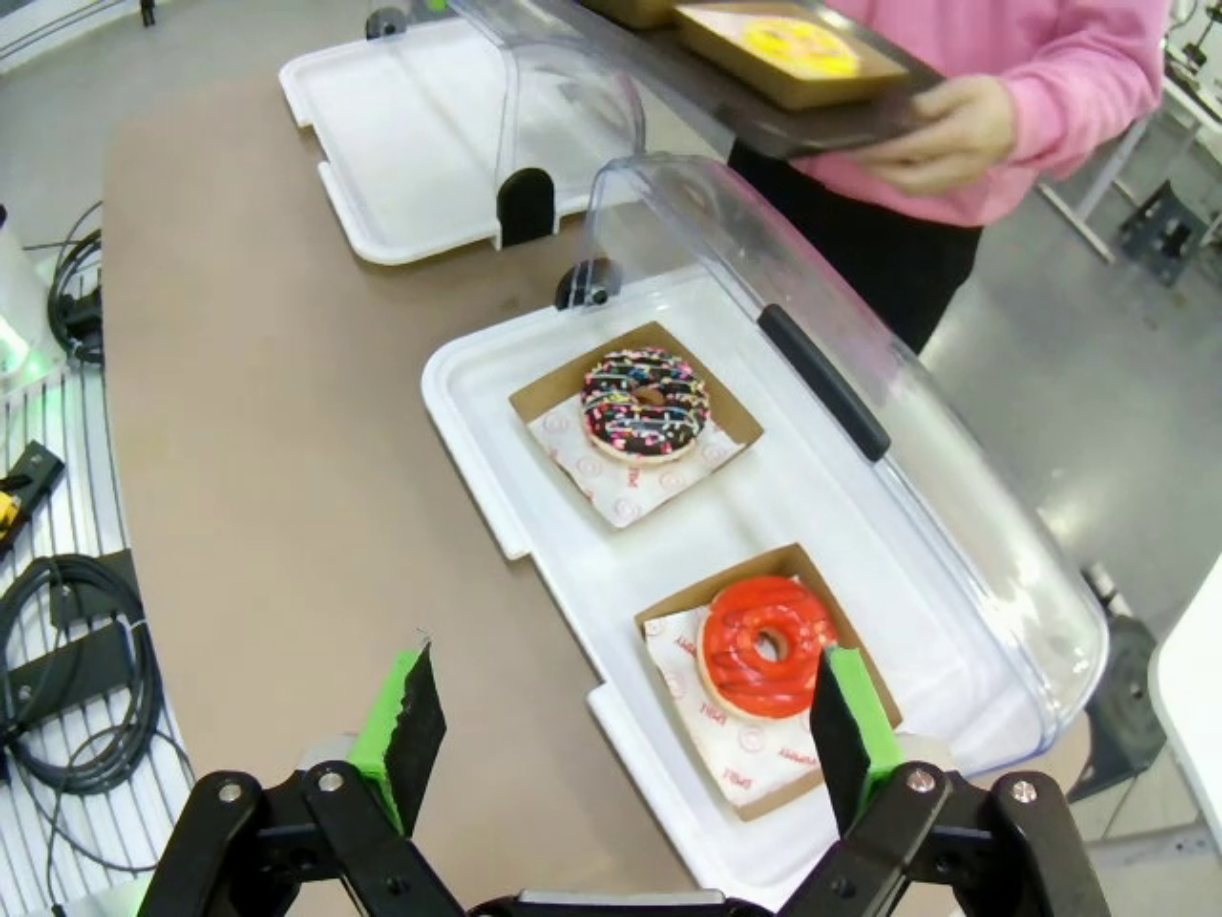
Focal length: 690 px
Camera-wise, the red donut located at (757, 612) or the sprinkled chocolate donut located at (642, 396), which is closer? red donut
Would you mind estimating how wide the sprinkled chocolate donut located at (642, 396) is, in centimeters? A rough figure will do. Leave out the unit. 9
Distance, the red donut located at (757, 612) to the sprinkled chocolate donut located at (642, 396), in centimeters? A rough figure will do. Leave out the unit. 17
